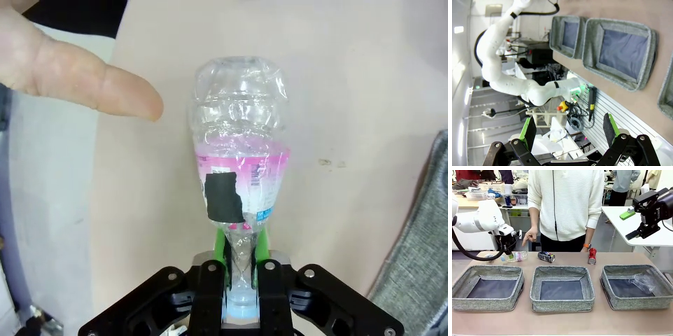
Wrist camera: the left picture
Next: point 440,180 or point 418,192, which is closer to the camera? Point 440,180
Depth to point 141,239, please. 19.3 centimetres
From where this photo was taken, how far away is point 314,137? 17.0 centimetres
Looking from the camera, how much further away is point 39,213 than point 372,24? 101.2 centimetres
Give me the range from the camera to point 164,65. 16.0 centimetres
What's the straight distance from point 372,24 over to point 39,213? 159.4 centimetres
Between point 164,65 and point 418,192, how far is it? 23.2 centimetres
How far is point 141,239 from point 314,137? 15.4 centimetres
